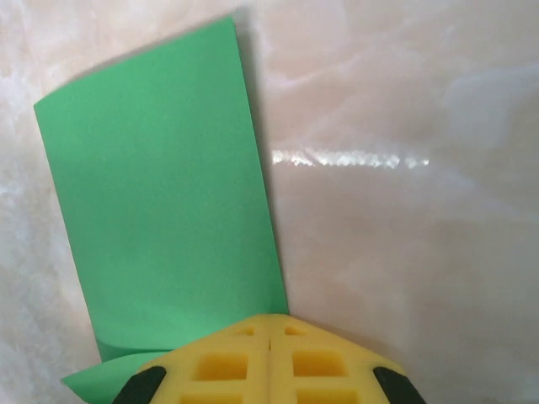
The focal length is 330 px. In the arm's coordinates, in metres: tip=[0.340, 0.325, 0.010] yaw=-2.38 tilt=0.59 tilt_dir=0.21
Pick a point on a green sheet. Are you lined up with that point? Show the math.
Green sheet: at (148, 138)
Where the gripper would land: (274, 328)
Offset right in the image: about -0.044 m
Offset up in the image: about 0.054 m
Image right, in the arm's axes = (cos(yaw), sin(yaw)) = (cos(-2.38), sin(-2.38)) = (-0.724, -0.690)
Image up, in the arm's axes = (-sin(yaw), cos(yaw)) = (0.690, -0.724)
Move = offset right * image right + offset up * image up = -0.044 * (-0.724, -0.690) + 0.054 * (0.690, -0.724) = (0.069, -0.009) m
Goal = tip + move = (0.340, 0.325) + (0.069, -0.009) = (0.409, 0.316) m
Length of the move = sqrt(0.069^2 + (-0.009)^2) = 0.070 m
Lined up (within 0.02 m)? 0.070 >= 0.02, so no
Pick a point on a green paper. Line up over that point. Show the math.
Green paper: at (98, 383)
Where the gripper would land: (274, 328)
Offset right in the image: about -0.088 m
Offset up in the image: about -0.050 m
Image right, in the arm's axes = (cos(yaw), sin(yaw)) = (cos(-2.38), sin(-2.38)) = (-0.724, -0.690)
Image up, in the arm's axes = (-sin(yaw), cos(yaw)) = (0.690, -0.724)
Move = offset right * image right + offset up * image up = -0.088 * (-0.724, -0.690) + (-0.050) * (0.690, -0.724) = (0.029, 0.097) m
Goal = tip + move = (0.340, 0.325) + (0.029, 0.097) = (0.369, 0.422) m
Length of the move = sqrt(0.029^2 + 0.097^2) = 0.101 m
Already lined up (within 0.02 m)? 0.101 >= 0.02, so no
